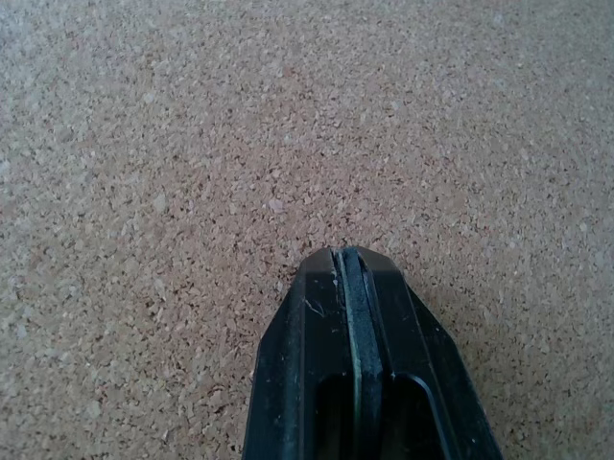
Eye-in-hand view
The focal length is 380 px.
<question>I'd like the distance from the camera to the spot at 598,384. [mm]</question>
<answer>103 millimetres.</answer>
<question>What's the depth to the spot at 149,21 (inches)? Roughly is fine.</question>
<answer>5 inches.</answer>
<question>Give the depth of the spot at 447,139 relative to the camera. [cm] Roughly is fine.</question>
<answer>13 centimetres.</answer>
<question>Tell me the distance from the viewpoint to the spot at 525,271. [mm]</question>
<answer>114 millimetres.</answer>
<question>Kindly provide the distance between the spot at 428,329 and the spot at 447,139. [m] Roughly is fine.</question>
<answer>0.08 metres.</answer>
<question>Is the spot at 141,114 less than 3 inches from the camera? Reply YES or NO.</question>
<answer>NO.</answer>
